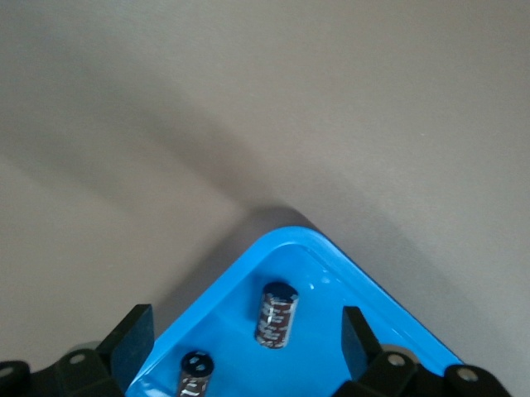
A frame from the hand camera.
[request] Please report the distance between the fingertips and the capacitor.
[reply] It's 9.0 centimetres.
